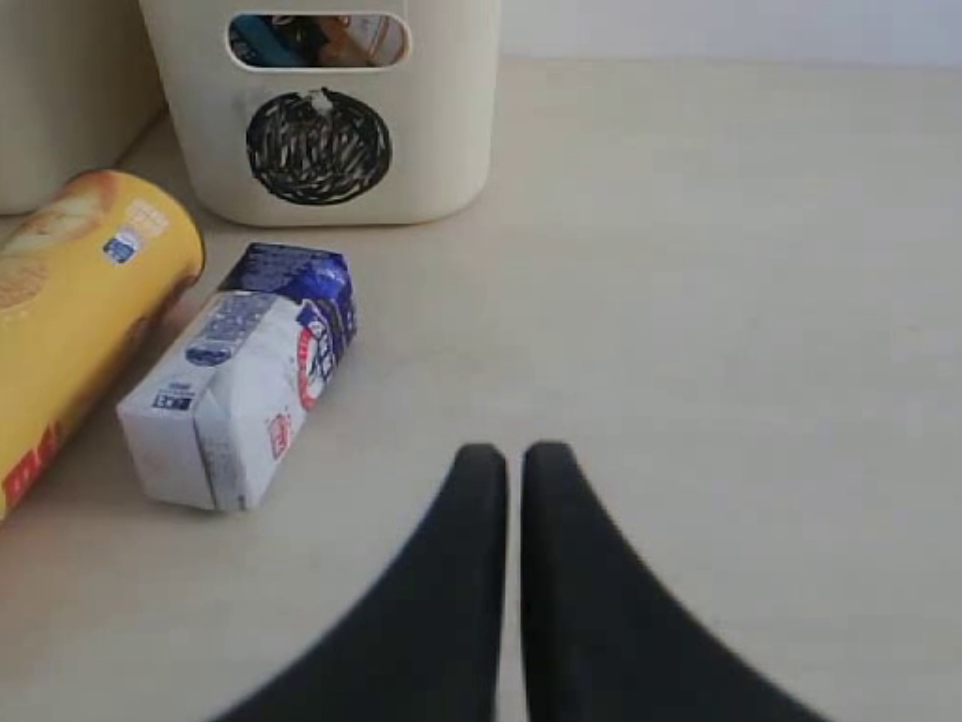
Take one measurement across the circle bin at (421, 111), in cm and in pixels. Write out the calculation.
Real size ≈ 15.8 cm
Edge pixels: (151, 37), (498, 37)
Apparent size = 498 − 151 = 347 px
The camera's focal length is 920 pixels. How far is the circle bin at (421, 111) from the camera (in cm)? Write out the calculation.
Depth = focal length × real size / apparent size = 920 × 15.8 / 347 = 41.9 cm
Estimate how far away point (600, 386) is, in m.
0.391
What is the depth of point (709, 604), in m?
0.307
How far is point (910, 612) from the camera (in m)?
0.307
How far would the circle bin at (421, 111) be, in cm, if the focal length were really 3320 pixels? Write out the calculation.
Depth = focal length × real size / apparent size = 3320 × 15.8 / 347 = 151.2 cm
